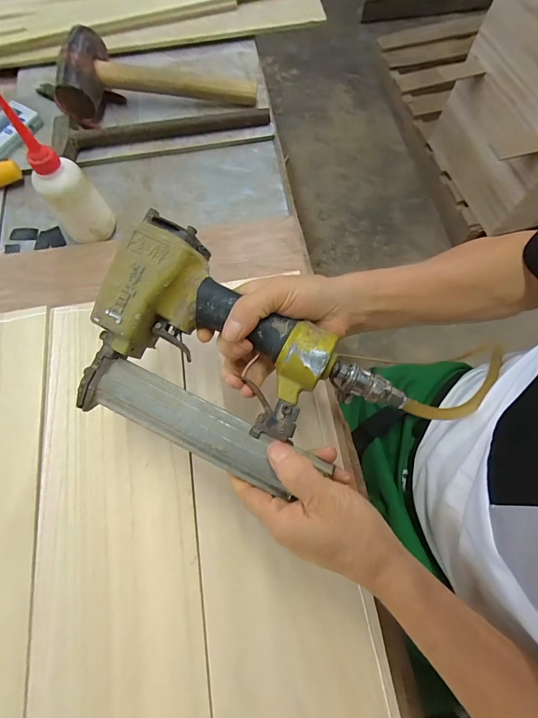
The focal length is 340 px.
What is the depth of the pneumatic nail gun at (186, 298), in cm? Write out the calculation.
Edges: (146, 212), (400, 404)
Physical size across the line of sight: about 26.6 cm
Size in the image = sqrt((400 - 146)^2 + (404 - 212)^2) = 318 px
Distance = focal length * physical size / size in the image = 340 * 26.6 / 318 = 28.4 cm
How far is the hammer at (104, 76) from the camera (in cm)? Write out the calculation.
Edges: (63, 43), (253, 106)
Physical size across the line of sight: about 29.0 cm
Size in the image = sqrt((253 - 63)^2 + (106 - 43)^2) = 200 px
Distance = focal length * physical size / size in the image = 340 * 29.0 / 200 = 49.3 cm
